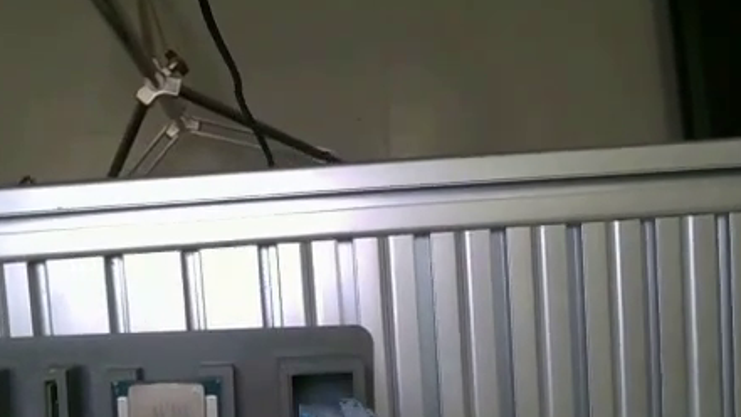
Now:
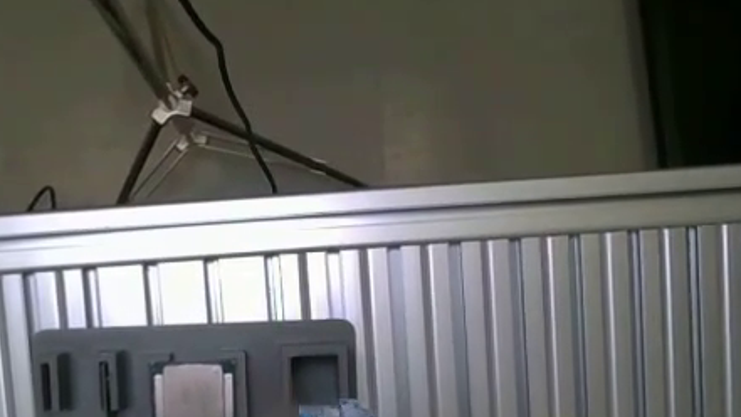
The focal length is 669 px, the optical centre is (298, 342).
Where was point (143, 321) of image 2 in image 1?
[105, 329]
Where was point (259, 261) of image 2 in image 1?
[252, 252]
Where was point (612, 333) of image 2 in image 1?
[693, 344]
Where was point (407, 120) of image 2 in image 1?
[416, 106]
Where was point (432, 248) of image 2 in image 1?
[469, 236]
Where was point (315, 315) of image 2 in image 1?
[321, 320]
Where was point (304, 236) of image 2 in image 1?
[309, 221]
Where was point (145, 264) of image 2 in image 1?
[108, 256]
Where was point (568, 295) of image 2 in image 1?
[639, 295]
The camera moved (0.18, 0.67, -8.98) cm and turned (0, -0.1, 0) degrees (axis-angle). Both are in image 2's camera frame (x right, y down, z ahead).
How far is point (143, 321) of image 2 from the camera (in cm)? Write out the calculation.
In image 1: (105, 329)
Lens distortion: small
Corrected for the turn = (105, 329) rotated by (0, 0.1, 0) degrees = (106, 329)
Parallax in x = 106 - 143 = -37 px
Pixels from centre = 106 - 298 = -192 px
Depth = (focal length * move right - pixels from centre * move ahead) / parallax = (669 * 0.18 - (-192) * (-8.98)) / (-37) = (120.42 - 1724.16) / (-37) = -1603.74 / (-37) = 43.3 cm
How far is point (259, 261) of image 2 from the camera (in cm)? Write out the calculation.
In image 1: (252, 252)
Lens distortion: small
Corrected for the turn = (252, 252) rotated by (0, 0.1, 0) degrees = (253, 252)
Parallax in y = 252 - 261 = -9 px, too small to triangulate
Estimated depth ~ 43.2 cm
